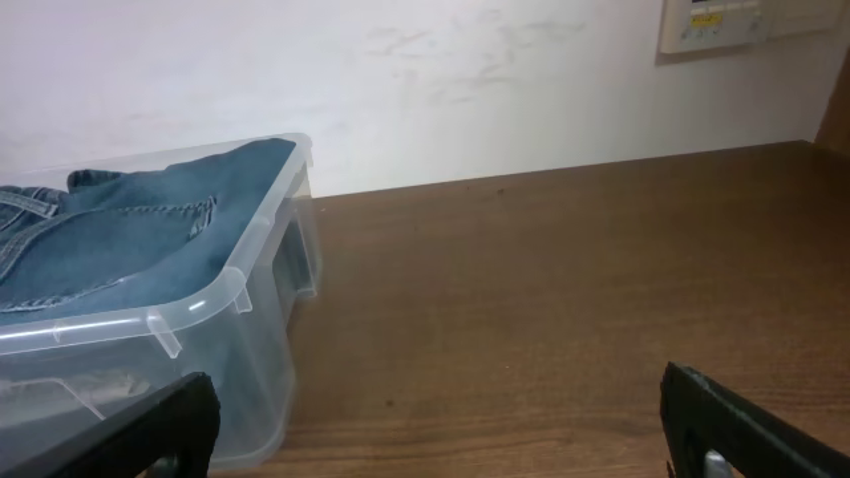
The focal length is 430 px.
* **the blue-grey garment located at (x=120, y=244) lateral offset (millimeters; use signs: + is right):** -231
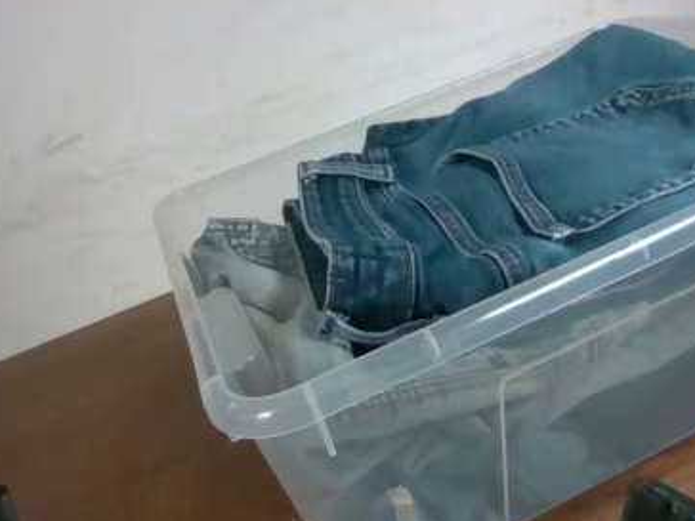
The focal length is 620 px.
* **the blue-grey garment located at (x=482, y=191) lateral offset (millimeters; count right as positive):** 86
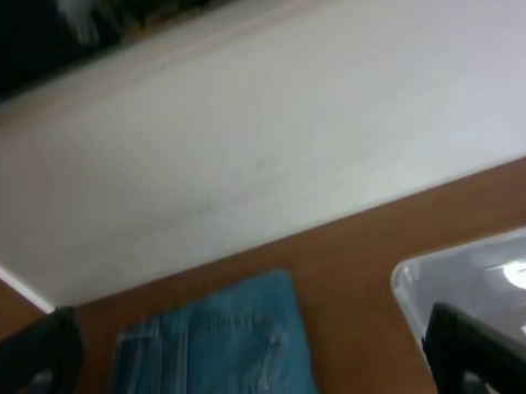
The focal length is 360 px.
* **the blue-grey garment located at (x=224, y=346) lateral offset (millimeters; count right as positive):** -50
